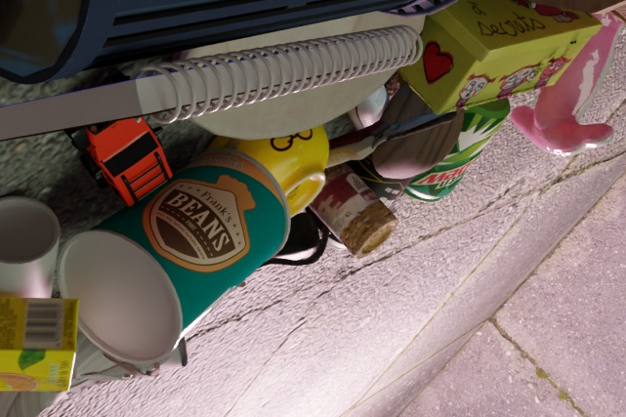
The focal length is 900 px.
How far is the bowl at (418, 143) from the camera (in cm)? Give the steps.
Edge pixels: (422, 100), (385, 178)
Actual span ~ 8.1 cm
Span in the image = sqrt((422 - 385)**2 + (178 - 100)**2) = 86 px
Distance = focal length * actual span / span in the image = 900 * 8.1 / 86 = 84.8 cm
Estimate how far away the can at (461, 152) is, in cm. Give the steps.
Edge pixels: (500, 99), (421, 200)
Actual span ~ 14.2 cm
Span in the image = sqrt((500 - 421)**2 + (200 - 99)**2) = 128 px
Distance = focal length * actual span / span in the image = 900 * 14.2 / 128 = 99.8 cm
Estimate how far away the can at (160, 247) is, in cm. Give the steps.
Edge pixels: (81, 335), (258, 163)
Actual span ~ 17.8 cm
Span in the image = sqrt((258 - 81)**2 + (335 - 163)**2) = 247 px
Distance = focal length * actual span / span in the image = 900 * 17.8 / 247 = 64.9 cm
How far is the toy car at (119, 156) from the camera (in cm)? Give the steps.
Edge pixels: (90, 125), (133, 204)
Actual span ~ 5.8 cm
Span in the image = sqrt((133 - 90)**2 + (204 - 125)**2) = 90 px
Distance = focal length * actual span / span in the image = 900 * 5.8 / 90 = 58.0 cm
